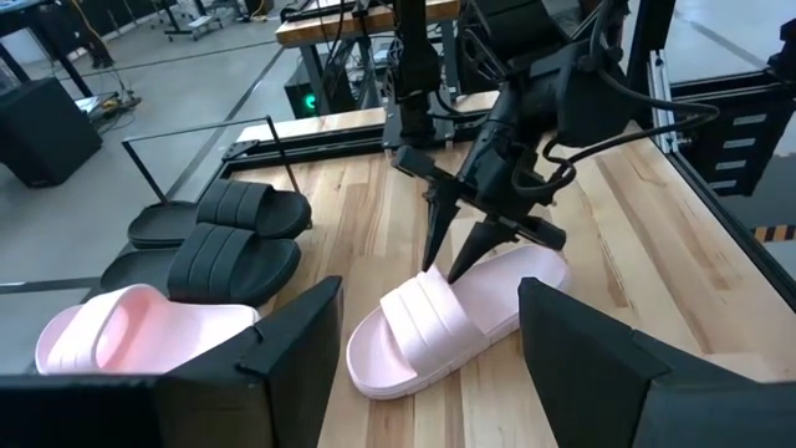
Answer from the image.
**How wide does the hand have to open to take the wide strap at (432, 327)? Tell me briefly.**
Close to 7.0 centimeters.

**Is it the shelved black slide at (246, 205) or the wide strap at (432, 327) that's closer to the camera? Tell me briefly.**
Looks like the wide strap.

